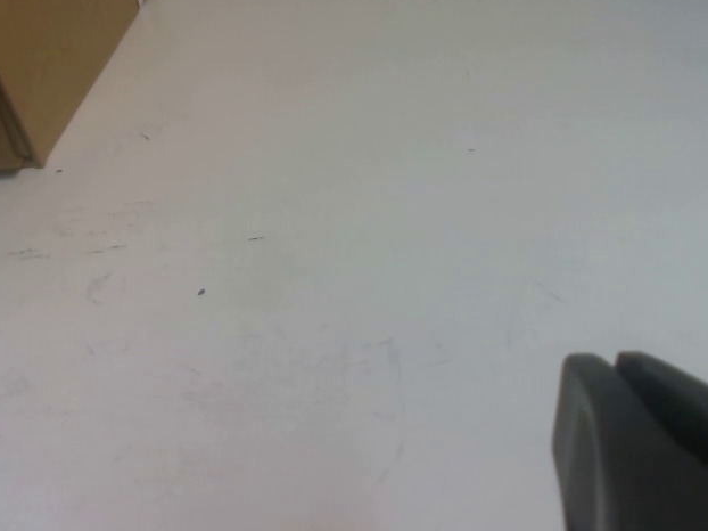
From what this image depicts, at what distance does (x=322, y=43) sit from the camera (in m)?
0.589

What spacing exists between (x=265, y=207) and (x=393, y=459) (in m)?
0.191

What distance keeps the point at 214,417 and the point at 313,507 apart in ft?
0.205

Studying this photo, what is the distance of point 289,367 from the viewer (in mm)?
304

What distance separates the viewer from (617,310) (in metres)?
0.311

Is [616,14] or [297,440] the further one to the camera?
[616,14]

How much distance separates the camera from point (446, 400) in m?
0.282

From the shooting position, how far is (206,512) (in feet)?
0.830

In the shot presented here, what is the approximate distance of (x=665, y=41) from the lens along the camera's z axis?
52.0cm

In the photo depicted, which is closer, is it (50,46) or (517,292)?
(517,292)

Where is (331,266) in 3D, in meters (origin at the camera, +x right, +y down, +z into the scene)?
(-0.012, 0.000, 0.357)

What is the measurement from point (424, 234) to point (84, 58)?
35.5 centimetres

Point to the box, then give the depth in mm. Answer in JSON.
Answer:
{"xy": [46, 62], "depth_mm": 497}

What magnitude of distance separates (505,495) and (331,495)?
63 mm

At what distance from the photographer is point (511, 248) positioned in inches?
13.86

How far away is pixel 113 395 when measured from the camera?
0.992ft

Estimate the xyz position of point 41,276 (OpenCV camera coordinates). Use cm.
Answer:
(-17.1, 0.6, 37.6)

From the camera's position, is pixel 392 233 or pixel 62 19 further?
pixel 62 19
